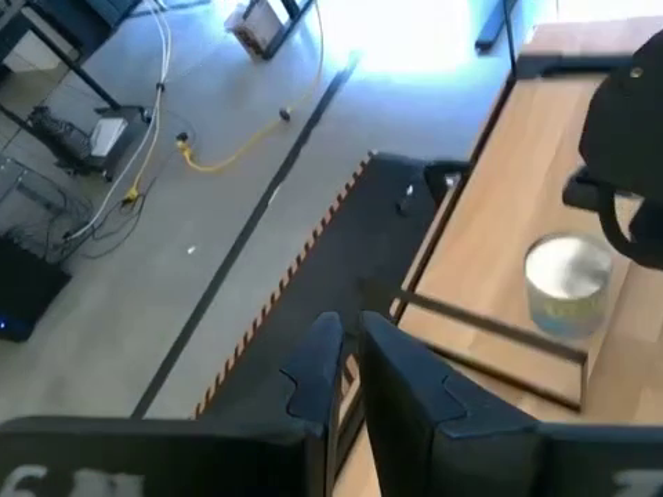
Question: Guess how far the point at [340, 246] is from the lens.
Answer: 180.0 cm

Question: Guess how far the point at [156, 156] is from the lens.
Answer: 279.5 cm

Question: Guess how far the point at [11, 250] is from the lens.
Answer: 230.6 cm

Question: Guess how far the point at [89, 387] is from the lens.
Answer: 201.2 cm

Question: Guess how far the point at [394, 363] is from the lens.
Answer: 7.7 cm

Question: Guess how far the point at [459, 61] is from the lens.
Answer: 210.4 cm

